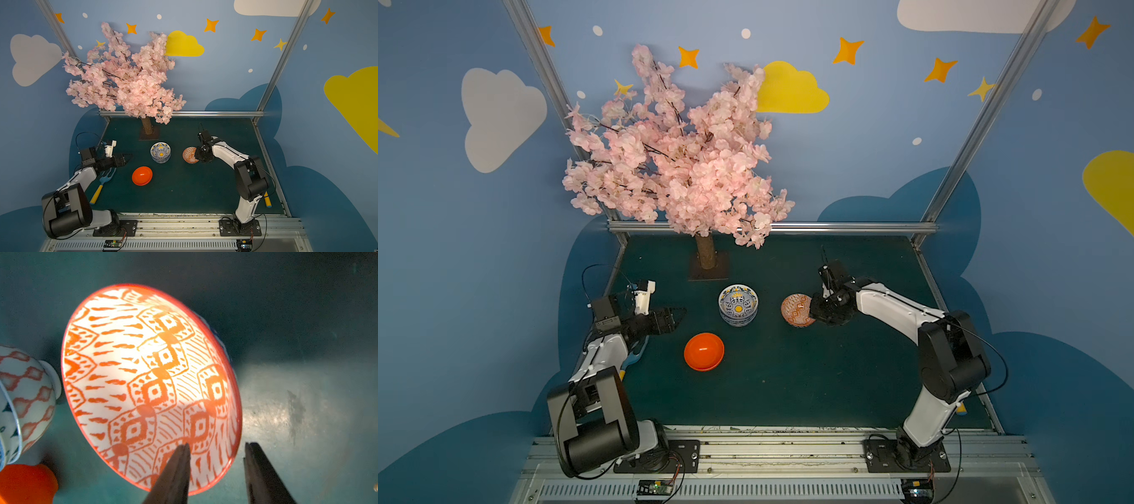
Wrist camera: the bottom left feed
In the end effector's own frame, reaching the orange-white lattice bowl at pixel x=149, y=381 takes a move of 5.2 cm to the left, 0.9 cm up and 5.3 cm forward.
